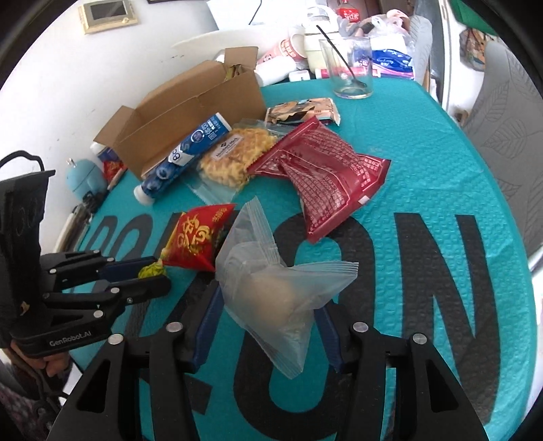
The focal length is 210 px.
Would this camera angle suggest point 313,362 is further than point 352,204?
No

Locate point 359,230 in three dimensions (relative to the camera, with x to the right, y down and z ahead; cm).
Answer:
(6.9, -0.1, 14.6)

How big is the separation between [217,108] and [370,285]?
0.908 ft

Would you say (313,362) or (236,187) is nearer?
(313,362)

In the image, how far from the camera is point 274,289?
9.6 cm

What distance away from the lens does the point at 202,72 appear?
0.359 meters

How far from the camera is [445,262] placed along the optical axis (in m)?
0.109

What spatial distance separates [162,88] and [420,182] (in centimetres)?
57.3

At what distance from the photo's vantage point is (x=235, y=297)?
10.9 centimetres

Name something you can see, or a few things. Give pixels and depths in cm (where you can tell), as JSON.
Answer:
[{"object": "dark red pouch", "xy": [322, 166], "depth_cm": 15.6}, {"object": "spoon", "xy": [349, 68], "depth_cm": 22.7}, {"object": "clear plastic bag", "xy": [278, 288]}, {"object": "brown snack pack", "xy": [302, 112], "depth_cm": 22.8}]

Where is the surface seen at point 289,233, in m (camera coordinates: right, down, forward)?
(0.017, 0.001, 0.163)

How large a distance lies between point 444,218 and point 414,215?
29 millimetres

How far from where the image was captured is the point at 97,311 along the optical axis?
9.2 cm

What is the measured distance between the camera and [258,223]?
12.1cm

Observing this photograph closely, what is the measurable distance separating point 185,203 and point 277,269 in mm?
169

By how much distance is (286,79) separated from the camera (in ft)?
1.375

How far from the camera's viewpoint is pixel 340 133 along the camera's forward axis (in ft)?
0.728

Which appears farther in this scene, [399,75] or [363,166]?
[399,75]
